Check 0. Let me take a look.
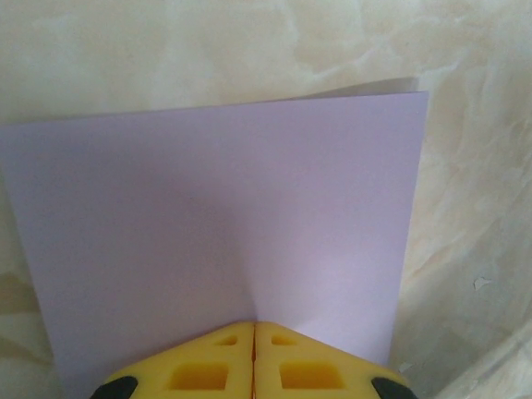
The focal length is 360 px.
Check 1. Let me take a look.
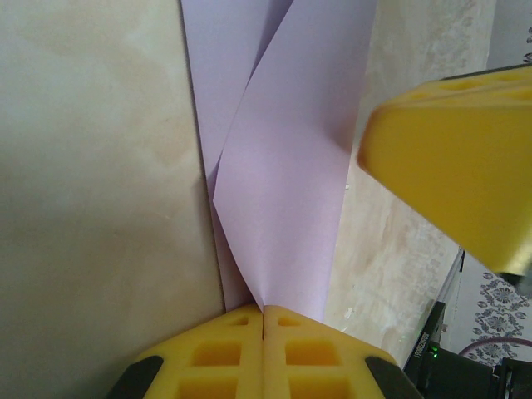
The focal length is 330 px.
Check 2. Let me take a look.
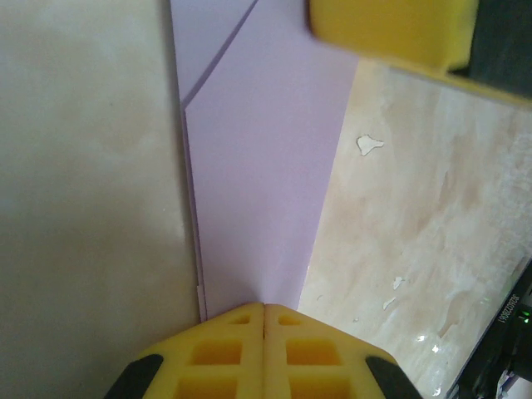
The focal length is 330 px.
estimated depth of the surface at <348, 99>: 0.10 m.
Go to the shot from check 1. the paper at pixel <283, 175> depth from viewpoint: 0.09 m.
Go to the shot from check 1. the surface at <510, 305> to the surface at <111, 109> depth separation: 0.50 m.
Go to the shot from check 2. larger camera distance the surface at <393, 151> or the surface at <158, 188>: The surface at <393, 151>.
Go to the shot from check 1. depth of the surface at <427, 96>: 0.08 m.
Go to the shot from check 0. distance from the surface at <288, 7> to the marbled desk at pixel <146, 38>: 0.03 m.
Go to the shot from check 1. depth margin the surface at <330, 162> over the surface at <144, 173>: 0.04 m.
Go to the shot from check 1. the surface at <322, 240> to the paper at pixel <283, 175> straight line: 0.03 m.
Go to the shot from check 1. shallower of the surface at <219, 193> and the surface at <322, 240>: The surface at <219, 193>.
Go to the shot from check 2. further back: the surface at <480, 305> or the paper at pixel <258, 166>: The surface at <480, 305>.
